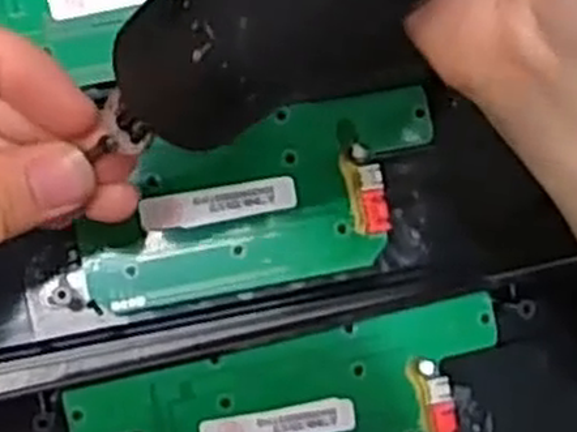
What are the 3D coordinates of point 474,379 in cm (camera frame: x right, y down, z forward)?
(6.2, 5.4, 31.8)

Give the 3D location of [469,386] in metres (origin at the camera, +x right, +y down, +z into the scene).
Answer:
(0.060, 0.057, 0.317)

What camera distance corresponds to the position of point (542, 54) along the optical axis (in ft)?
0.562

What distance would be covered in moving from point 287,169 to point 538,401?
116 millimetres

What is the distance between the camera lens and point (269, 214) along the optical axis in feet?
1.008

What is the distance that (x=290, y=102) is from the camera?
312 millimetres

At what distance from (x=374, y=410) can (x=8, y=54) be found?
0.516ft

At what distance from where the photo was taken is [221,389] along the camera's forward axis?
0.299 metres

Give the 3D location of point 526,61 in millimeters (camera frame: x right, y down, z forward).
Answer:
(43, -27, 175)

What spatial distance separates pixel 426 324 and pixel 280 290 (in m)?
0.049

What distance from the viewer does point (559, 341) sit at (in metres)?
0.322

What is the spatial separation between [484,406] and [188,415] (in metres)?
0.100

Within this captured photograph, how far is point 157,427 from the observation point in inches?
11.59

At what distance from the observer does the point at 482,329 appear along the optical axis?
0.312m

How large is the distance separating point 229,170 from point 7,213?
0.090m

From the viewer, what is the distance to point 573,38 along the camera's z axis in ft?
0.537

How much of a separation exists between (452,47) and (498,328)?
0.154 metres

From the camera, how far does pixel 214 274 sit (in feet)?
1.005
